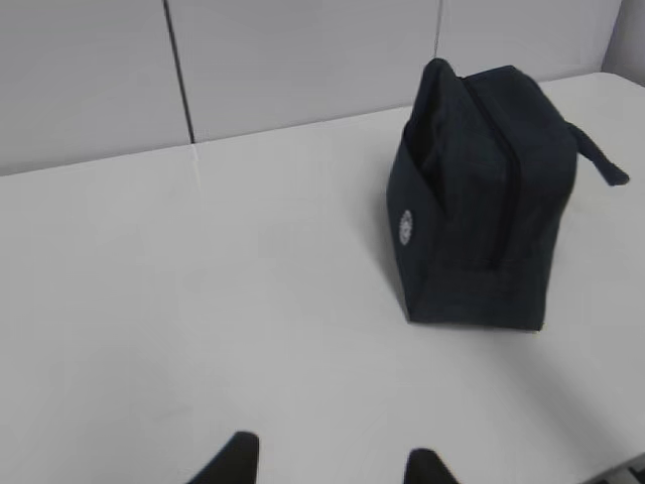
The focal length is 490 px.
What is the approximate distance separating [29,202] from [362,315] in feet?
1.209

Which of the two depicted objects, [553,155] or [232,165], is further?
[232,165]

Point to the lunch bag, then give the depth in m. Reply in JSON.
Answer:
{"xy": [478, 203], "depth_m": 0.340}

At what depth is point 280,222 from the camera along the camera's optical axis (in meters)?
0.501

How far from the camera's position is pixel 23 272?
0.450 meters

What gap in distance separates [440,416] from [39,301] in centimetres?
34.2

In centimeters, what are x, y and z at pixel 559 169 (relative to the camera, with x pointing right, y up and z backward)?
(15.5, 3.8, -32.9)

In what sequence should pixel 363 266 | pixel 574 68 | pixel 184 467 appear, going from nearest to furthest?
pixel 184 467 < pixel 363 266 < pixel 574 68

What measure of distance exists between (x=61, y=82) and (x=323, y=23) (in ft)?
0.986

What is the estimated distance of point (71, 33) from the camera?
509 mm

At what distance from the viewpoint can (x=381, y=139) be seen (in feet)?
2.011

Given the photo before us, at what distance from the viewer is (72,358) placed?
38.7 centimetres

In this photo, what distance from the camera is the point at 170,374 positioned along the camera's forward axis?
377mm

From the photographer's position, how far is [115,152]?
2.008 ft

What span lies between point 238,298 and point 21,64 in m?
0.339

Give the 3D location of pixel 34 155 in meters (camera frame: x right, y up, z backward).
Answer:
(-0.338, 0.084, -0.580)

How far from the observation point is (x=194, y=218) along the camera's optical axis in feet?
1.653

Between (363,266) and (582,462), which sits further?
(363,266)
